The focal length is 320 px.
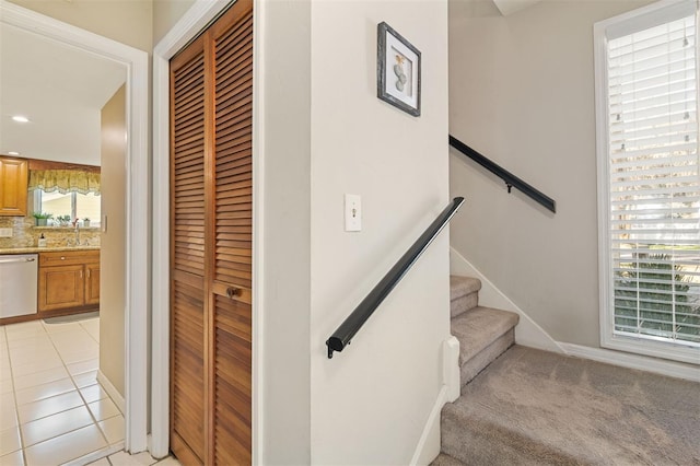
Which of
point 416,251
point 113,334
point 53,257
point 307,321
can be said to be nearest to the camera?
point 307,321

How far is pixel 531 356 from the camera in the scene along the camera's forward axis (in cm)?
198

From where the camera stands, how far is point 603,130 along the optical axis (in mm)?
1888

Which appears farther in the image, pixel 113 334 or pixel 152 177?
pixel 113 334

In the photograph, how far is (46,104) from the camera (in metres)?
2.71

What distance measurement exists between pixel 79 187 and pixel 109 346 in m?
4.29

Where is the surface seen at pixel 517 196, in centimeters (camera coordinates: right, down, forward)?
(115, -25, 221)

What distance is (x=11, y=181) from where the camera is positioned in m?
4.58

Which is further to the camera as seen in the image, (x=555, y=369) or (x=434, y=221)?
(x=555, y=369)

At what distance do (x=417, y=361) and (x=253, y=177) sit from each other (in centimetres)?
92

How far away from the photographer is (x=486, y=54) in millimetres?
2371

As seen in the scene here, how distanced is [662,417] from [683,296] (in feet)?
2.31

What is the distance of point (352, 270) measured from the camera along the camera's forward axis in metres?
0.99

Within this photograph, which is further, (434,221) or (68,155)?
(68,155)

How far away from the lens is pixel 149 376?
1778 mm

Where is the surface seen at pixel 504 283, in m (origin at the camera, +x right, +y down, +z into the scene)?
(1.08, 0.35, 2.26)

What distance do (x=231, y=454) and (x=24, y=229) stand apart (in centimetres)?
574

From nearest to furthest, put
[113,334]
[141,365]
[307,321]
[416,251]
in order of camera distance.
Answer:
[307,321], [416,251], [141,365], [113,334]

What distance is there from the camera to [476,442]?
4.27 feet

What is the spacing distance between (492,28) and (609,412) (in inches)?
95.6

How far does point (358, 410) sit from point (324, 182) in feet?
2.33

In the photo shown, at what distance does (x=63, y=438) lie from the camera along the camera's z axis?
6.29ft

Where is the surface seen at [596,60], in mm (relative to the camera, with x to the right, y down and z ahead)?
(1451, -1014, 1908)
